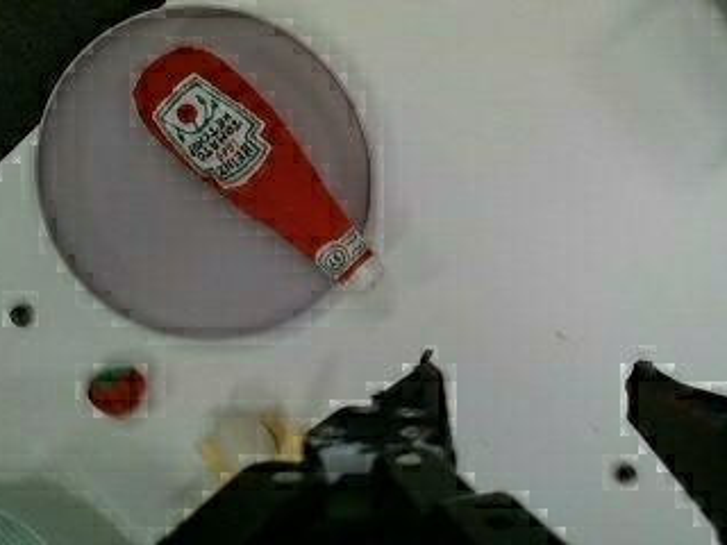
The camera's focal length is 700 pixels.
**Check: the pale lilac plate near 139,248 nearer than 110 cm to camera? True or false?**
True

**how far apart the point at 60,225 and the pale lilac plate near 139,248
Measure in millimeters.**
59 mm

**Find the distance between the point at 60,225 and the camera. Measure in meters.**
0.532 m

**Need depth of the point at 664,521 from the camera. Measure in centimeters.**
52.1 cm

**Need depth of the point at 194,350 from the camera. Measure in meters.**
0.548 m

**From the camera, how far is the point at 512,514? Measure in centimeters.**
8.6 cm

